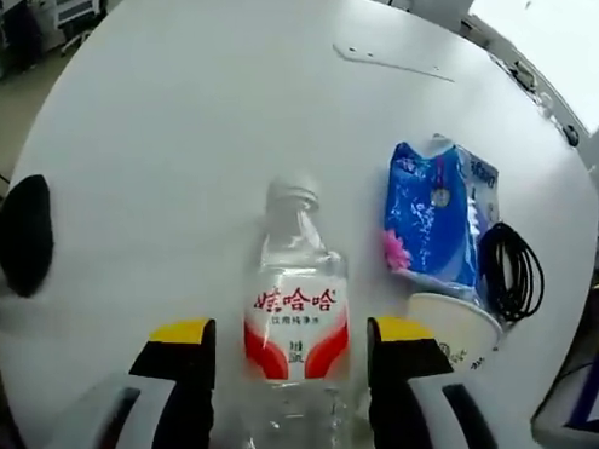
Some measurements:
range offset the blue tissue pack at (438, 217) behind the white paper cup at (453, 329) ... 0.072m
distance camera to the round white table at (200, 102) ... 0.218m
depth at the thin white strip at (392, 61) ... 0.362m
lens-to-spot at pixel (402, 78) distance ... 0.338m
